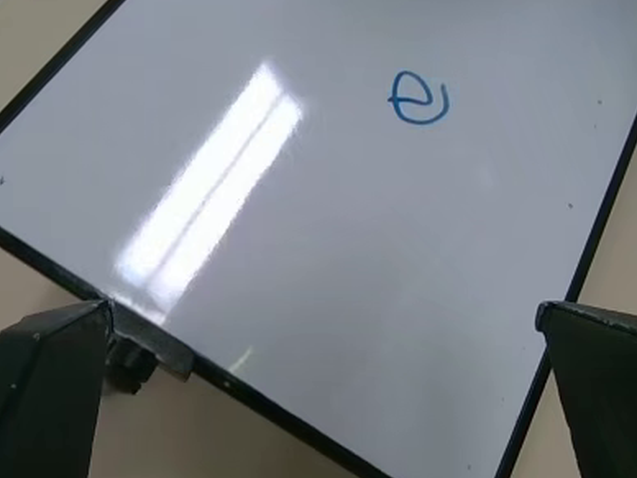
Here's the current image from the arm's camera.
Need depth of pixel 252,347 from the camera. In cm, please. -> 18.1 centimeters.
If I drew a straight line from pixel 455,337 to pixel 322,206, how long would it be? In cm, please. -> 5.8 centimeters.
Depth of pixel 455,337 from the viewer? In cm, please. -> 20.3 centimeters.
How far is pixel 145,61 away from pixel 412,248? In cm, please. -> 10.2 centimeters.
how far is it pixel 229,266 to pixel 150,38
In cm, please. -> 7.7 centimeters.
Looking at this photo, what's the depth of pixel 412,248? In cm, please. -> 21.1 centimeters.
